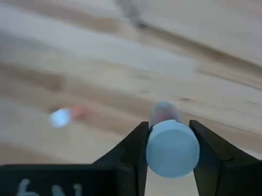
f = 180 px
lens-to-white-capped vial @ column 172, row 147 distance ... 74 mm
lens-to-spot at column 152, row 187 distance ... 346 mm
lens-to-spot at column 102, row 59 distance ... 327 mm
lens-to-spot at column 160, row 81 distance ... 314 mm
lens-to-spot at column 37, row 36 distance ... 342 mm
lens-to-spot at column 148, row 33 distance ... 306 mm
